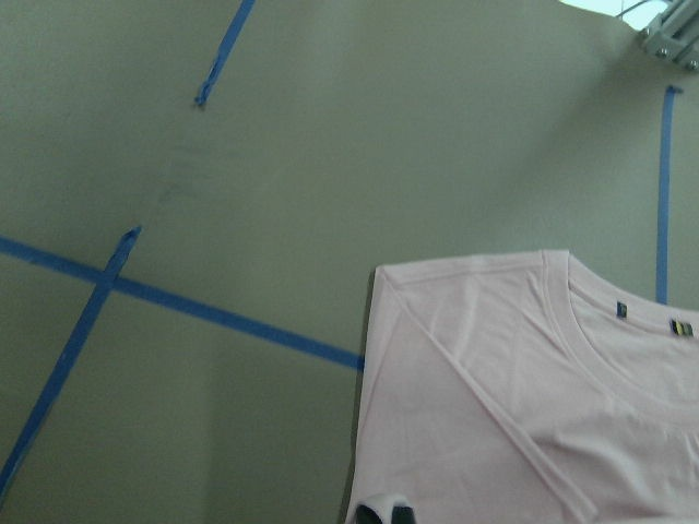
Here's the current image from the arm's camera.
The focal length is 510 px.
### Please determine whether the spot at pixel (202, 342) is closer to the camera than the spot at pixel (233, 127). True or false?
True

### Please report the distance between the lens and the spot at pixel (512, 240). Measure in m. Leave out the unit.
0.402

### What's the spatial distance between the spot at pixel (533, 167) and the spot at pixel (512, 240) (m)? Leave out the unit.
0.075

